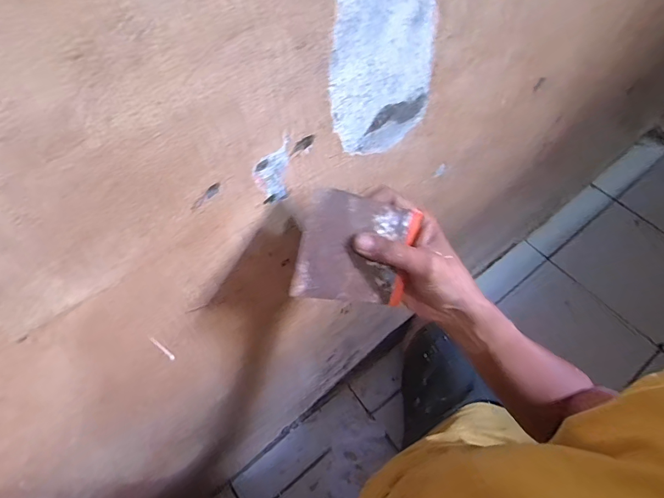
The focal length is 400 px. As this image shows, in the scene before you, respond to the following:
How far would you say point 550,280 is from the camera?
1.099 metres

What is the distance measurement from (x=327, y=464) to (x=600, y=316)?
0.798 m

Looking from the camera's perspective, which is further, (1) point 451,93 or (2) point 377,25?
(1) point 451,93

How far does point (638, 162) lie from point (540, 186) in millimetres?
241

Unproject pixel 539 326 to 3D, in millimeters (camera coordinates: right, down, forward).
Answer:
(616, 229, 1203)

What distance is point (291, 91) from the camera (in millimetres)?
223

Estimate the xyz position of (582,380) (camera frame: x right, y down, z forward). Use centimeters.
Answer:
(24.5, 12.8, 39.5)

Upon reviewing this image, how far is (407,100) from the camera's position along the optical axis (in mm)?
302

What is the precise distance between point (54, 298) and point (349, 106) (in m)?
0.205

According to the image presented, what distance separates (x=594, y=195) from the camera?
1.144m

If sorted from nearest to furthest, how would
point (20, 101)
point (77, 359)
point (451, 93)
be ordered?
point (20, 101) → point (77, 359) → point (451, 93)

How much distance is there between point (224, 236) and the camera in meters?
0.271

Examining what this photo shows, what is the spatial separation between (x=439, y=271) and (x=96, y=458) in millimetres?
350

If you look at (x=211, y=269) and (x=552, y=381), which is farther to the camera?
(x=552, y=381)

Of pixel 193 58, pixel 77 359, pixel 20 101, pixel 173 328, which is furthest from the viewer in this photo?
pixel 173 328

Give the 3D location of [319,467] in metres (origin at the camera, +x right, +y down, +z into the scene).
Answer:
(-0.025, 0.434, 0.807)

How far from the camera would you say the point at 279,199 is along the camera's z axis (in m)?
0.283

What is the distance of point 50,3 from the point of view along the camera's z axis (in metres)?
0.131

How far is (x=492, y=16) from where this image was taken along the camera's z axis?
29.9 centimetres

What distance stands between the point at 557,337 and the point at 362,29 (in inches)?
47.48

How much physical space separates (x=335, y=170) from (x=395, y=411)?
711 millimetres

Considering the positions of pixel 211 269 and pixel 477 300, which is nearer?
pixel 211 269

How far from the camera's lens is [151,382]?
0.339m
